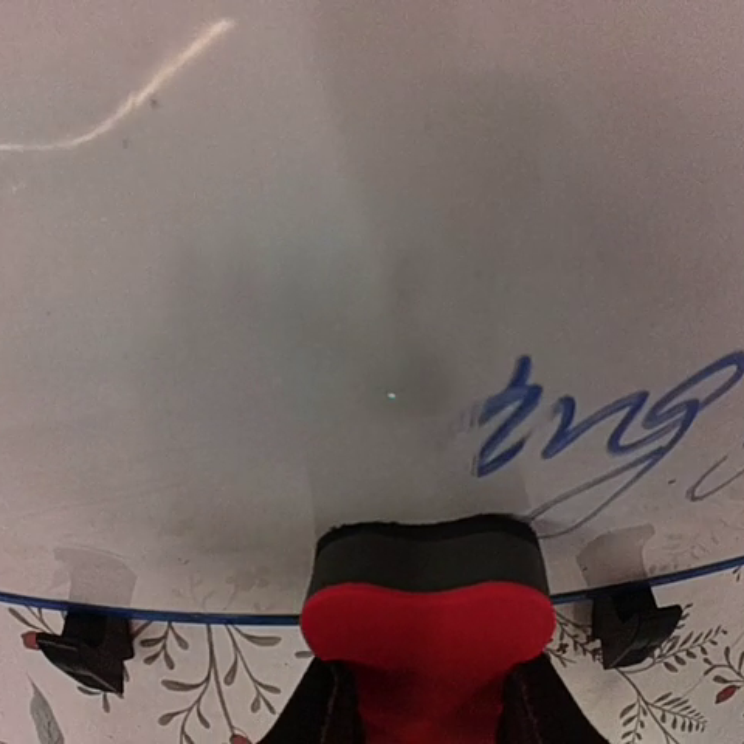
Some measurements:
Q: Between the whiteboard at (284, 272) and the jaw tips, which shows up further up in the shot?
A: the whiteboard at (284, 272)
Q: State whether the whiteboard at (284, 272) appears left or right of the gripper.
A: left
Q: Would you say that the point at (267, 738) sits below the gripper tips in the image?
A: yes
